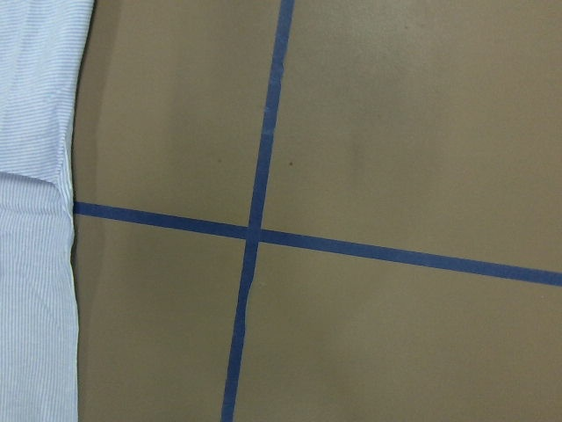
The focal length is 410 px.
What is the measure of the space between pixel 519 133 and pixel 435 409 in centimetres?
21.5

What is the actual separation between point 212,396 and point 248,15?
0.293 m

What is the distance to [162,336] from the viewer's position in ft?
1.042

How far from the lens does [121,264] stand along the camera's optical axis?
1.041 ft

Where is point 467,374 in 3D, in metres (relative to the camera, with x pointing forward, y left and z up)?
(0.305, -0.139, -0.123)

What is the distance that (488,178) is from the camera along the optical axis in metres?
0.298

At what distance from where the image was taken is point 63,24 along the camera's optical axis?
30.3 centimetres

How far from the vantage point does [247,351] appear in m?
0.314

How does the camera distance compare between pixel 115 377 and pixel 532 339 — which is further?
pixel 115 377

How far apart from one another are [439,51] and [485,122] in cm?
6.2

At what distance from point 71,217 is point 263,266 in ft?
0.498

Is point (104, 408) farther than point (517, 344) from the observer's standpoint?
Yes

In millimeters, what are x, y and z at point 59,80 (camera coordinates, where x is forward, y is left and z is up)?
(303, 167, 97)

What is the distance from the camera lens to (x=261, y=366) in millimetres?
314

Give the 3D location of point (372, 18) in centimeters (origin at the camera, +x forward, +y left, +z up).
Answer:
(29.9, -6.7, 14.1)

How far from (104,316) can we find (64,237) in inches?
2.73

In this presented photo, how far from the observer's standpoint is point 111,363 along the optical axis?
12.63 inches

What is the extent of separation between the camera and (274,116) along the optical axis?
306 mm

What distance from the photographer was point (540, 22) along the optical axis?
292 millimetres

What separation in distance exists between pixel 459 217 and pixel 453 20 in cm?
14.4
